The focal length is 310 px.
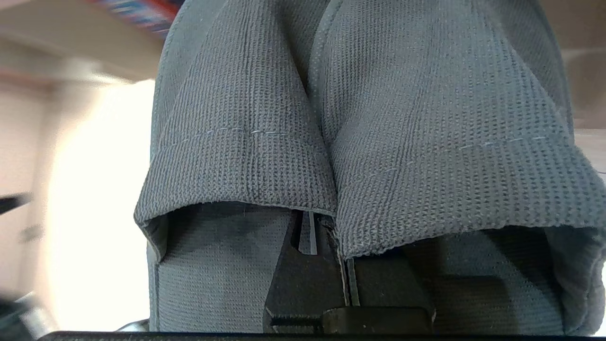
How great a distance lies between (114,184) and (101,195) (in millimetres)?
91

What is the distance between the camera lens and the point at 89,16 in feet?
1.927

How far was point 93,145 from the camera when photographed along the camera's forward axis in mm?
1054

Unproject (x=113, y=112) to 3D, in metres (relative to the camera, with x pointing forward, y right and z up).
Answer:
(0.987, -0.613, 0.188)

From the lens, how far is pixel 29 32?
523 millimetres

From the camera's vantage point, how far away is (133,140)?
0.923 metres

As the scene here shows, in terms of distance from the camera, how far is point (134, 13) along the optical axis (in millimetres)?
628

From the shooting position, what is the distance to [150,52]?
2.281ft

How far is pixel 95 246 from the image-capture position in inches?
41.03

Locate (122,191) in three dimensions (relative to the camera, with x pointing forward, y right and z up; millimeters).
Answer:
(935, -552, -64)

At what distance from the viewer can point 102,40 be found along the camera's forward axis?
0.613 metres

